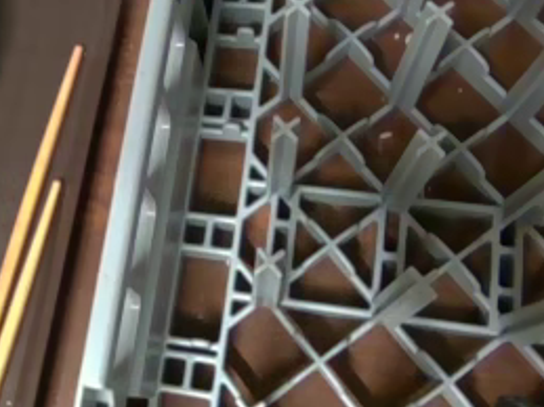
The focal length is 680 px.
point (263, 313) depth estimate:
0.327 meters.
sensor-to-point (437, 338) distance:
0.326 meters.
true distance point (143, 89) to point (423, 97):
0.161 meters.
nearest to cam (point (423, 97)|point (143, 89)):
Point (143, 89).
est. distance point (232, 129) to point (437, 338):
0.136 meters.
